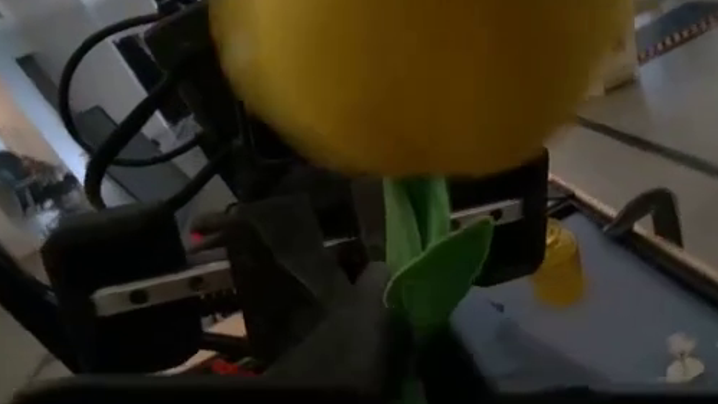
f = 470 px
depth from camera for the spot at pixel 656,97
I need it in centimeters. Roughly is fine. around 255 centimeters
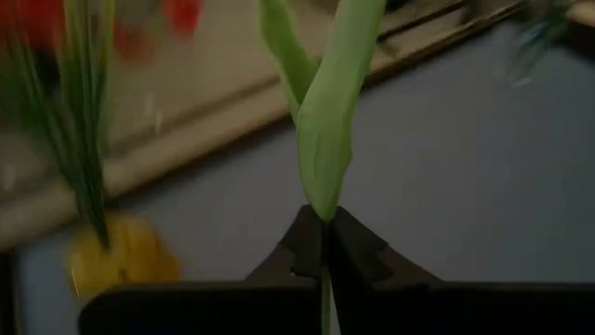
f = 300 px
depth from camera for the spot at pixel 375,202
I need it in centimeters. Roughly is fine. around 35 centimeters
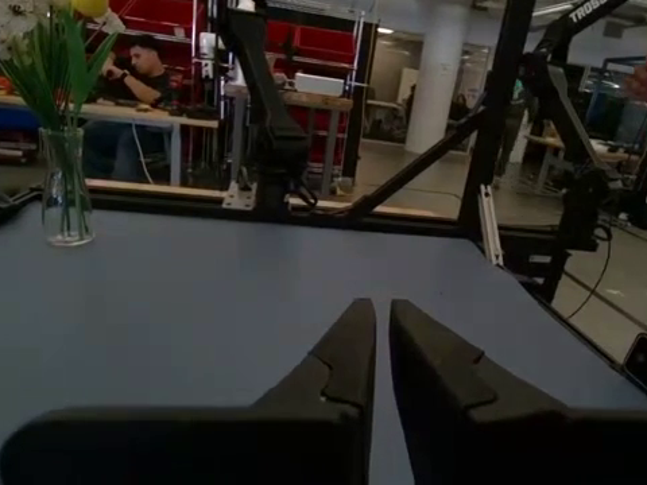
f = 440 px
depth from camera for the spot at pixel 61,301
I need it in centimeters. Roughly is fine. around 45 centimeters
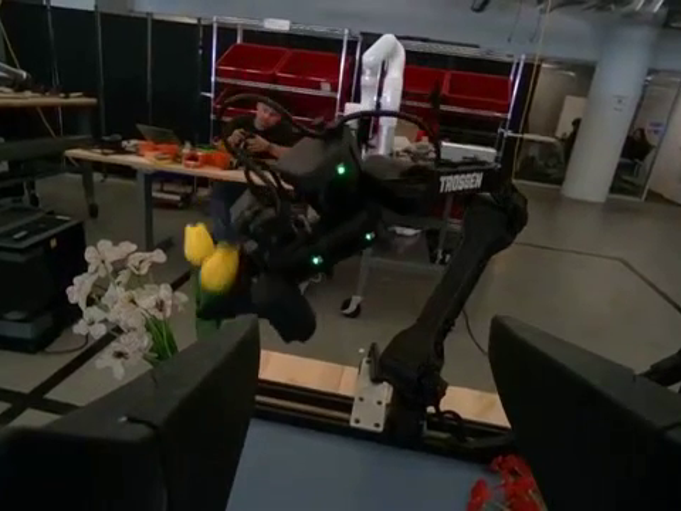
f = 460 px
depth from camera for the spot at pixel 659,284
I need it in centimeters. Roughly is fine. around 390 centimeters
